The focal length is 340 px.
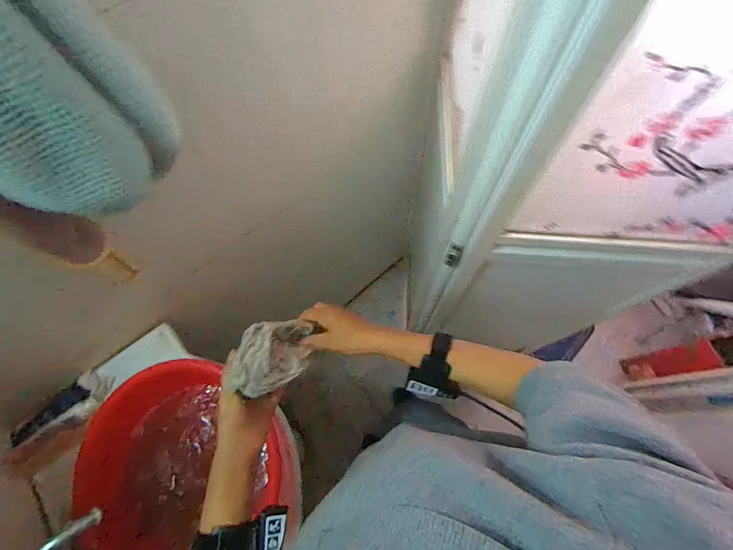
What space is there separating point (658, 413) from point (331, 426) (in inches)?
42.44

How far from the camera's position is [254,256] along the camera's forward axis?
103.3cm

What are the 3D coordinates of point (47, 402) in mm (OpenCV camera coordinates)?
(-618, 247, 657)

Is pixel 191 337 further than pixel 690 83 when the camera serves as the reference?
Yes

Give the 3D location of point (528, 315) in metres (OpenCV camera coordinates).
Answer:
(0.617, 0.155, 1.294)

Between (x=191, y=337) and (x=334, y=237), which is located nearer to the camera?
(x=191, y=337)

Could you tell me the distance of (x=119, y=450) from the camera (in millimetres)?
618

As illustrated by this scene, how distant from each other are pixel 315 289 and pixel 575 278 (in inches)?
36.38

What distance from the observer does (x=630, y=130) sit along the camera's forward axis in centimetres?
35.5

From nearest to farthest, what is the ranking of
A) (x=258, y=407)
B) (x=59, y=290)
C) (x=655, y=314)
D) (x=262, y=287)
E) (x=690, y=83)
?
1. (x=690, y=83)
2. (x=258, y=407)
3. (x=59, y=290)
4. (x=262, y=287)
5. (x=655, y=314)

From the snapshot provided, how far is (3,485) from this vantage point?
604 mm

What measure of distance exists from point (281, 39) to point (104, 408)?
0.75 meters

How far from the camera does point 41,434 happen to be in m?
0.63

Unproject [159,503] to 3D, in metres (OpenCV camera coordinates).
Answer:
(-0.373, 0.411, 0.609)

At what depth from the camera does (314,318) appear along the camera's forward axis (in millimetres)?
502

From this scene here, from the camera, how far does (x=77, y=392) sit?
0.68 meters

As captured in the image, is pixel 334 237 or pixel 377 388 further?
pixel 377 388

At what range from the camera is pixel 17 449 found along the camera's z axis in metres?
0.61

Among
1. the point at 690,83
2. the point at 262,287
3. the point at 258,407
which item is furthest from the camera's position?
the point at 262,287

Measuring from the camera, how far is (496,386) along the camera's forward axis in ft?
1.25

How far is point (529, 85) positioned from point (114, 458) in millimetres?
852

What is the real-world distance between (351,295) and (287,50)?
1017mm

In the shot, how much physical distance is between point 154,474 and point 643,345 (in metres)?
1.62
